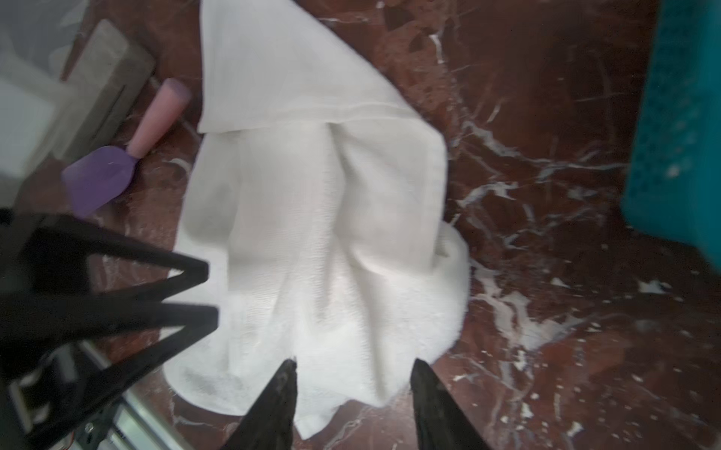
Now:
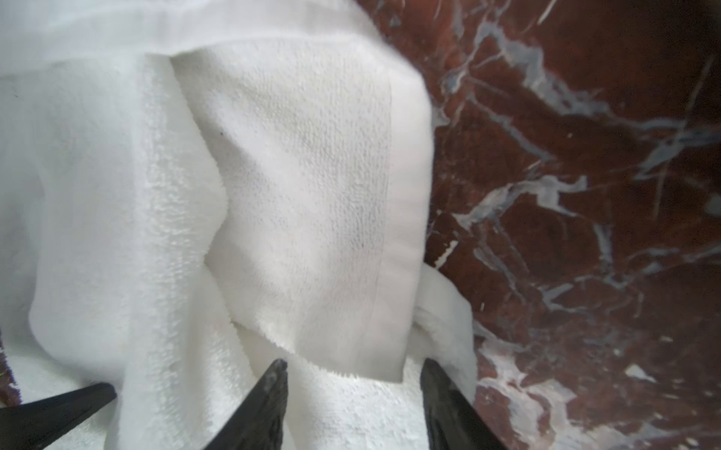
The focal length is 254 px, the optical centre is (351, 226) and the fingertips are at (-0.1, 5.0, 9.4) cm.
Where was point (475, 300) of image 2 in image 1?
[470, 245]
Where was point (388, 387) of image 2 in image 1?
[423, 286]
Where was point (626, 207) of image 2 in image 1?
[535, 195]
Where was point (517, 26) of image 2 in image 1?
[480, 123]
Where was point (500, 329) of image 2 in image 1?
[484, 261]
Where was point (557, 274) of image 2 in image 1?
[509, 229]
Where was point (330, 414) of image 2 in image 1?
[386, 308]
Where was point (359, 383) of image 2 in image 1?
[405, 290]
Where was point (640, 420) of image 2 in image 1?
[566, 313]
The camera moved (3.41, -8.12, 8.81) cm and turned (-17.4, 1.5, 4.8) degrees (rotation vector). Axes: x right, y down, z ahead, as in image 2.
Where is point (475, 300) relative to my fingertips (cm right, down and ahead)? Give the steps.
Match in image 1: (470, 245)
Lens distortion: small
With the camera's turn undone = (470, 245) rotated by (17.4, -1.5, -4.8) degrees = (463, 157)
Shift in y = 157 - 300 = -143 px
Pixels from centre = 157 - 226 = -69 px
Depth = (focal length × move down - pixels from centre × move ahead) / shift = (254 × (-8.12) - (-69) × 8.81) / (-143) = (-2062.48 - (-607.89)) / (-143) = -1454.59 / (-143) = 10.2 cm
Right of the camera = (x - centre x) × depth / focal length = (475 - 351) × 10.2 / 254 = 5.0 cm
Down from the camera = (y - centre y) × depth / focal length = (300 - 226) × 10.2 / 254 = 3.0 cm
From the fingertips = (right, down, depth) - fingertips = (5.0, 3.0, 10.2) - (-0.1, 5.0, 9.4) = (5.1, -2.0, 0.8) cm
Between the fingers? no
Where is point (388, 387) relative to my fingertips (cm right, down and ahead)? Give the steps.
Match in image 1: (423, 286)
Lens distortion: small
With the camera's turn undone = (423, 286) rotated by (17.4, -1.5, -4.8) degrees = (416, 202)
Shift in y = 202 - 387 = -185 px
Pixels from centre = 202 - 226 = -24 px
Depth = (focal length × move down - pixels from centre × move ahead) / shift = (254 × (-8.12) - (-24) × 8.81) / (-185) = (-2062.48 - (-211.44)) / (-185) = -1851.04 / (-185) = 10.0 cm
Right of the camera ≈ 1.5 cm
Down from the camera ≈ 5.9 cm
From the fingertips = (right, down, depth) - fingertips = (1.5, 5.9, 10.0) - (-0.1, 5.0, 9.4) = (1.6, 0.9, 0.6) cm
Between the fingers? maybe
